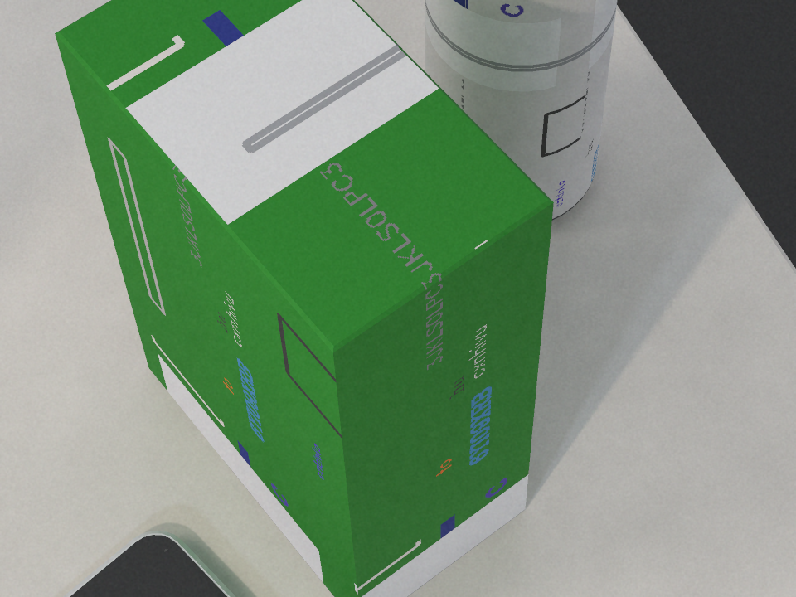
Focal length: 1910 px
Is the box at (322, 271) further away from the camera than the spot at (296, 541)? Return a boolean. false
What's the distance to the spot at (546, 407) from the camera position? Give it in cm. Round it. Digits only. 55
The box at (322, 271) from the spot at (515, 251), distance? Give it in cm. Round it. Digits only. 4
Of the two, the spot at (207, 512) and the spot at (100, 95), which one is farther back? spot at (207, 512)
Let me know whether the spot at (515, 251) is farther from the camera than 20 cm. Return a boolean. true
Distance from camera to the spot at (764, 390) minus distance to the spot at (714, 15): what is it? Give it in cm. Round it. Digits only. -96
